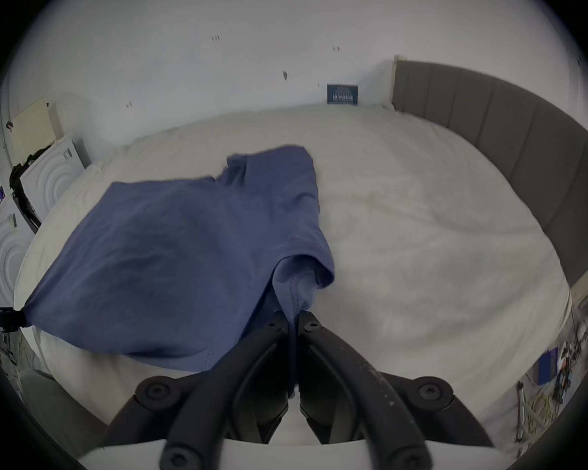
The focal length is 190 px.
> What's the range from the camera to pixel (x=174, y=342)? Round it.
15 centimetres
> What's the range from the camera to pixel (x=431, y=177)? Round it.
30 centimetres
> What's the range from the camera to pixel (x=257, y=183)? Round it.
28 centimetres
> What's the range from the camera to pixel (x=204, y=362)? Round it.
14 centimetres
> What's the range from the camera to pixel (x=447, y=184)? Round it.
28 centimetres
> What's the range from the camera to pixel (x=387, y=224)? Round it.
23 centimetres
